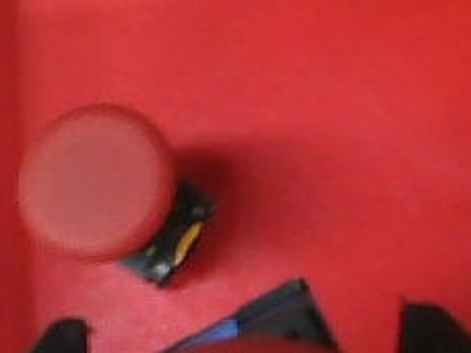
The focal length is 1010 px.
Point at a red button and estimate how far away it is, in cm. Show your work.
Pixel: (100, 170)
Edge pixels: (21, 182), (174, 182)
Size in pixels = 174 - 21 = 153 px
True size ~ 3.8 cm
Depth = focal length * true size / size in pixels = 1010 * 3.8 / 153 = 25.1 cm
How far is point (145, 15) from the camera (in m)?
0.337
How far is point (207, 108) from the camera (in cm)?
32.7
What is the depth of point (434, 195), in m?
0.314
